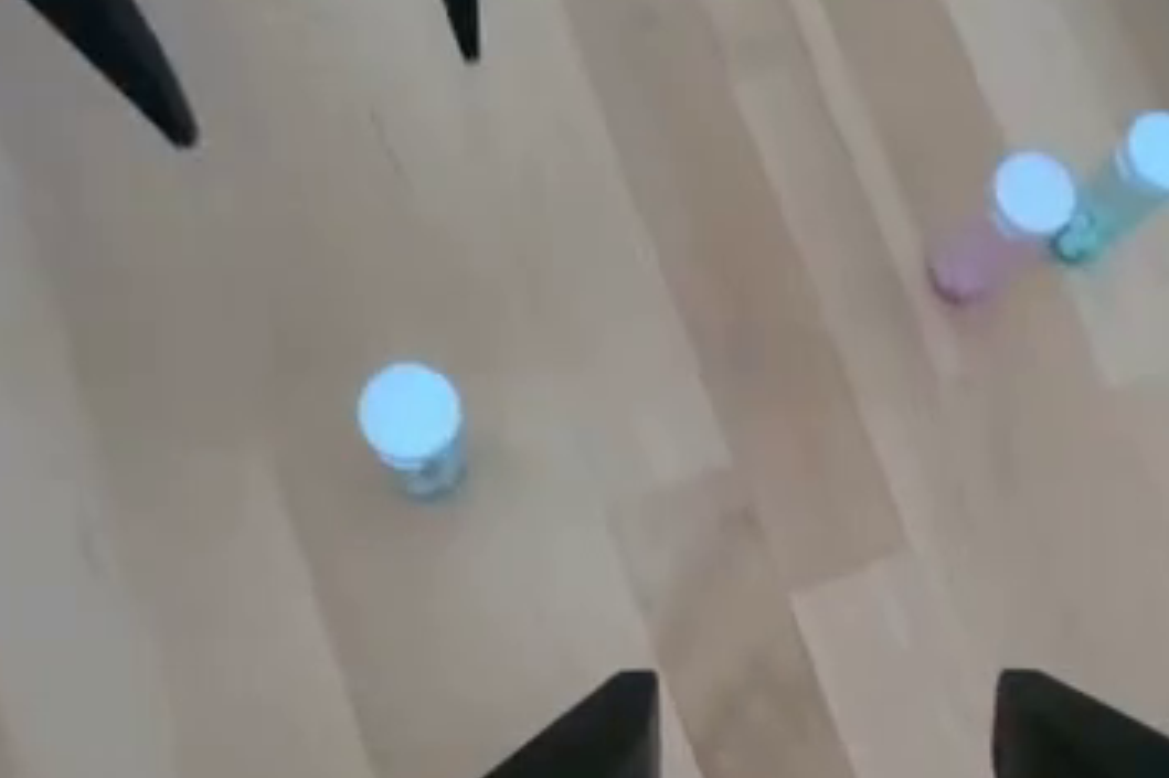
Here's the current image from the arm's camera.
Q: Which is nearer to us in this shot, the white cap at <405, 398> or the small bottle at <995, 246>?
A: Pretty sure it's the white cap.
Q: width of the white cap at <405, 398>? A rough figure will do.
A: Around 0.03 meters, I'd say.
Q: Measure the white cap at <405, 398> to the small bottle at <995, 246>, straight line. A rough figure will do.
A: The distance is about 0.19 meters.
